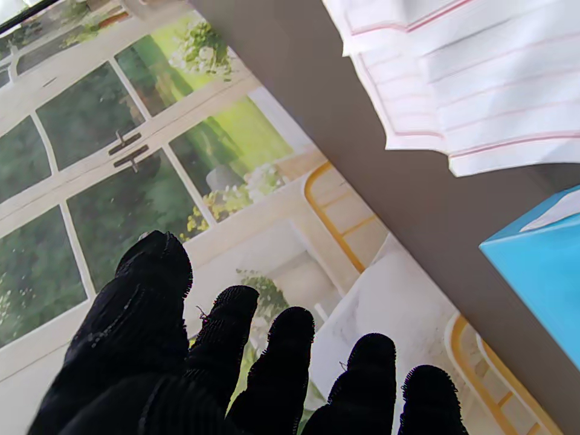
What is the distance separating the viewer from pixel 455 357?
44.5 cm

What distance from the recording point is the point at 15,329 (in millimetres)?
444

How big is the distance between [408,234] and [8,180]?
714 mm

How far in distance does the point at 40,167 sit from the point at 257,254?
465mm

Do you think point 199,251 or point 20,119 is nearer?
point 199,251

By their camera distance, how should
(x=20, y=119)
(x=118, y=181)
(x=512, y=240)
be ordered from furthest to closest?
1. (x=20, y=119)
2. (x=118, y=181)
3. (x=512, y=240)

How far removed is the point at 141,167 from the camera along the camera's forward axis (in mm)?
554

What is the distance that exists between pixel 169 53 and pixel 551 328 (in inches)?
29.20

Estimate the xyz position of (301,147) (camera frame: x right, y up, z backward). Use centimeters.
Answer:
(1.7, 11.5, -55.7)

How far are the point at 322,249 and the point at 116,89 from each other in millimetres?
531

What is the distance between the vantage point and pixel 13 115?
65.1 cm

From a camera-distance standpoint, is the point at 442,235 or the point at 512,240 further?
the point at 442,235

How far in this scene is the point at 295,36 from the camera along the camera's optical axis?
1.302ft

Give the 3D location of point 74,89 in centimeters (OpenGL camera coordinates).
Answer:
(-46.1, 27.6, -66.3)

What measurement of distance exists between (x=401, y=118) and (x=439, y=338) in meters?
0.30

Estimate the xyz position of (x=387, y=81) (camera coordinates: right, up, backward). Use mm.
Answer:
(79, 111, -290)

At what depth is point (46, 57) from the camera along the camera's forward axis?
0.72m

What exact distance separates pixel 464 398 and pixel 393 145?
32.6cm

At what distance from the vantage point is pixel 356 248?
0.49 meters

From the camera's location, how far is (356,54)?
12.11 inches

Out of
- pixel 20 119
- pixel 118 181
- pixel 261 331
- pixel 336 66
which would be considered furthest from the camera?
pixel 20 119

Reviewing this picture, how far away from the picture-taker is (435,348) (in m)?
0.45

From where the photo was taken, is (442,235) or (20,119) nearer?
(442,235)
